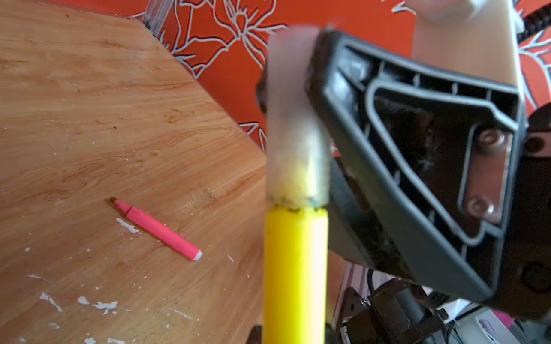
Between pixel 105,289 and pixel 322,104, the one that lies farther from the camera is pixel 105,289.
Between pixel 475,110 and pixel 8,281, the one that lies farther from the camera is pixel 8,281.
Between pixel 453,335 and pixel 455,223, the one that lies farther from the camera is pixel 453,335.
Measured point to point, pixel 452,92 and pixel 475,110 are 1.1 centimeters apart.
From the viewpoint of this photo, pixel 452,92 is 8.2 centimeters away.
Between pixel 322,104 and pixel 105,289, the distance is 31.0 centimeters.
